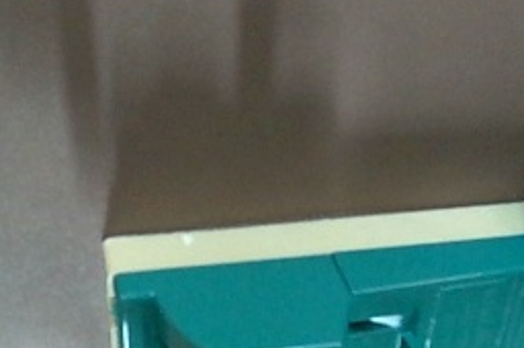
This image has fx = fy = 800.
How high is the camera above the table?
16.7 centimeters
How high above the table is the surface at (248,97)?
0.0 centimeters
